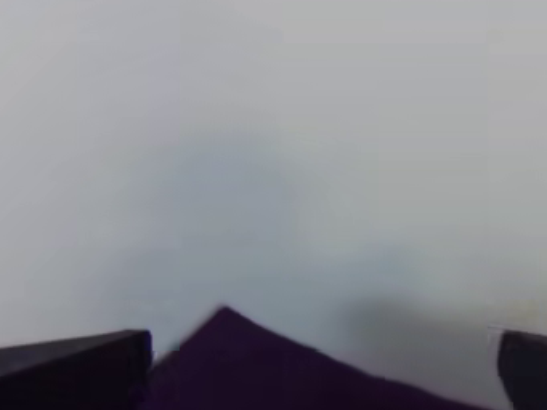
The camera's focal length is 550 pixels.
> Nearer to camera: the surface at (60,56), or the surface at (279,297)?
surface at (60,56)
> Is the distance from the camera to the surface at (364,44) smaller than the distance from the camera to the surface at (347,289)? True or false?
True
> Let me know whether the surface at (50,218) is farther from the camera than 0.4 m. True or false?
False
> Straight-line distance, the surface at (347,289) to the surface at (279,297)? Give it in meters. Just the number.
0.04
> Where along the depth axis is the surface at (178,180), counting from the camera? Give it in meters. Just the number.
0.25
> In the actual world, the surface at (534,127) is how far from the surface at (178,180)? Give it in meters. Just the number.
0.19
> Quick one: depth of the surface at (534,127)? Give it in meters. Just the number.
0.27
